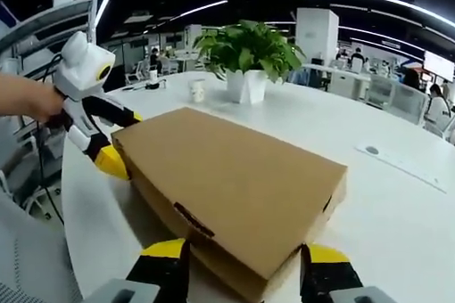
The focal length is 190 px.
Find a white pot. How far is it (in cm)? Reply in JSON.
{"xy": [246, 86], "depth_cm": 62.1}
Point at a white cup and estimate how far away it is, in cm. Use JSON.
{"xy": [196, 85], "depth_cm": 65.9}
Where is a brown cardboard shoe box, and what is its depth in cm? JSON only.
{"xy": [236, 191], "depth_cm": 13.2}
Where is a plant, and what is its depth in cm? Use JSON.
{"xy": [244, 46], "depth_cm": 52.4}
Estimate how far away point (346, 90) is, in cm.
263.8
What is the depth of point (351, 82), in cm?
252.4
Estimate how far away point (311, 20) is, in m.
4.08
